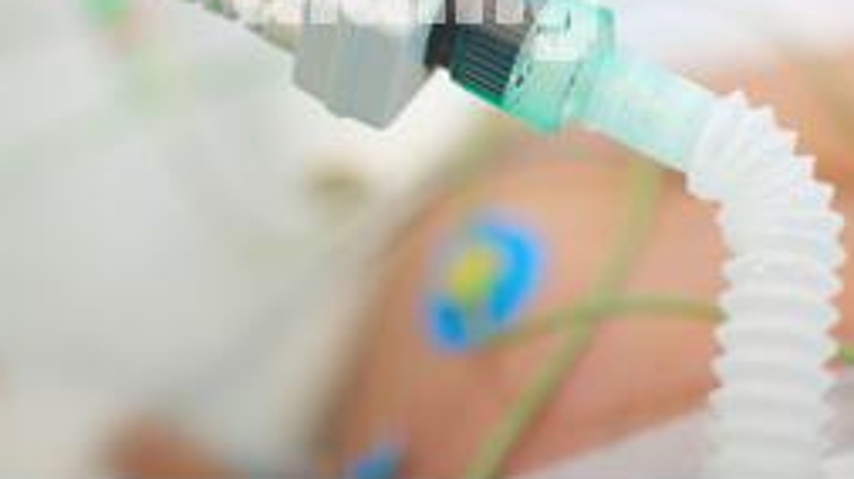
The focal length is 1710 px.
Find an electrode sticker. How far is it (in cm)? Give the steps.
Location: (484, 281)
Edges: (437, 345), (521, 224)
Span in pixels = sqrt((521 - 437)**2 + (345 - 224)**2) = 147 px
Actual span ~ 4.4 cm
Depth = focal length * actual span / span in pixels = 1710 * 4.4 / 147 = 51.2 cm
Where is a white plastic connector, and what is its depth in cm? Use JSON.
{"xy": [369, 32], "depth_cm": 33.6}
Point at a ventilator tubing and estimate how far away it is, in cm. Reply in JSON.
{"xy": [747, 217], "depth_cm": 34.4}
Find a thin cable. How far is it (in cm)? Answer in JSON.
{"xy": [575, 332], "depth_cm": 47.0}
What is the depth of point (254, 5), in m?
0.346
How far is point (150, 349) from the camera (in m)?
0.592
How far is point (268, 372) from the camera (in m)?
0.589
